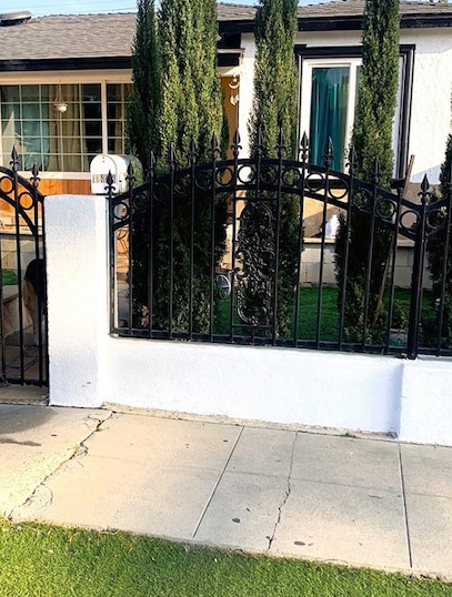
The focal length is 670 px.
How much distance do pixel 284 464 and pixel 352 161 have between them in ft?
7.18

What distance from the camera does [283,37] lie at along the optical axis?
22.0 ft

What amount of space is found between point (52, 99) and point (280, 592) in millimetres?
12616

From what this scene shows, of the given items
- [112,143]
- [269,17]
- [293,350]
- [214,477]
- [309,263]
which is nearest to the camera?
[214,477]

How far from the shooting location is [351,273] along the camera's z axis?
6.70 m

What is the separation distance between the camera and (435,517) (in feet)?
12.6

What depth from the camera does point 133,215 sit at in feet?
18.3

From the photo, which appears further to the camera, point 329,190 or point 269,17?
point 269,17

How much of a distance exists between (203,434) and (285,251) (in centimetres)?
211

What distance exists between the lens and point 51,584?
311 cm

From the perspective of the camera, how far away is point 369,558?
340 cm

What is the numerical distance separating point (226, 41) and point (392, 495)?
27.8 feet

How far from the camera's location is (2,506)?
149 inches

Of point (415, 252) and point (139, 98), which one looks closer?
point (415, 252)

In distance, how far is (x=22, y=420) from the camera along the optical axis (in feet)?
16.9

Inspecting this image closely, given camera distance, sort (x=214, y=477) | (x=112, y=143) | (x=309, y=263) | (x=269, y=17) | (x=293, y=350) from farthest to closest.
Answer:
(x=112, y=143) → (x=309, y=263) → (x=269, y=17) → (x=293, y=350) → (x=214, y=477)

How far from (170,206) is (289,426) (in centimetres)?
192

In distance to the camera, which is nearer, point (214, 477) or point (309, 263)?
point (214, 477)

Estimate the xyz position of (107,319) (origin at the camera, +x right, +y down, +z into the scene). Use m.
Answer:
(-0.98, 0.17, 5.51)

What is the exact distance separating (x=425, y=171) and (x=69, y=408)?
7.29m

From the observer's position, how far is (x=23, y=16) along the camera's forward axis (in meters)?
15.6

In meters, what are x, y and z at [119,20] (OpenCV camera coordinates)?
(-2.34, -6.09, 14.73)

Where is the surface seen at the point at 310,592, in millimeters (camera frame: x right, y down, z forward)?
(388, 1356, 3114)
